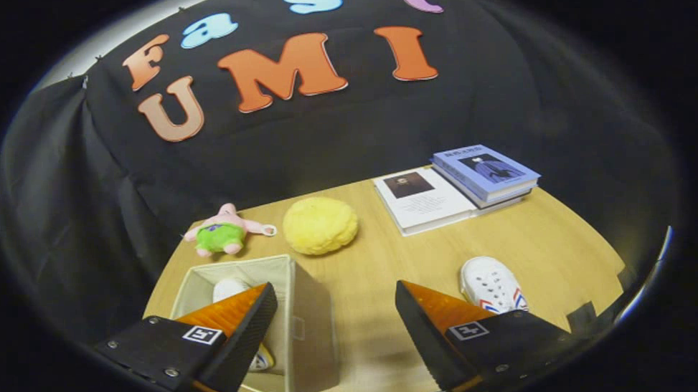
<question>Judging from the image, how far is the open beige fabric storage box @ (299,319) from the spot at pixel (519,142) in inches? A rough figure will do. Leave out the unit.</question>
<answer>42</answer>
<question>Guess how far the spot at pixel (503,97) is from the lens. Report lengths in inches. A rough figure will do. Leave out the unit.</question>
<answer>28</answer>
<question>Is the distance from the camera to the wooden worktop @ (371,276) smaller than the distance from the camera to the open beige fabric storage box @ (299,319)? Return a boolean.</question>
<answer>False</answer>
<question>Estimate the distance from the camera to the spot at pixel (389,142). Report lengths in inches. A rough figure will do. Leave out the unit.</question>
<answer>32</answer>
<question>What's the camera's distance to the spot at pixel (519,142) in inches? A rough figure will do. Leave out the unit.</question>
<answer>31</answer>
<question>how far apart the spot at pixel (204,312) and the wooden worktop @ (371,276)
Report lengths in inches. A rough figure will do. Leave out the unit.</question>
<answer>14</answer>
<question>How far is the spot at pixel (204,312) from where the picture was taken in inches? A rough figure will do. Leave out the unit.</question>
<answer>4</answer>
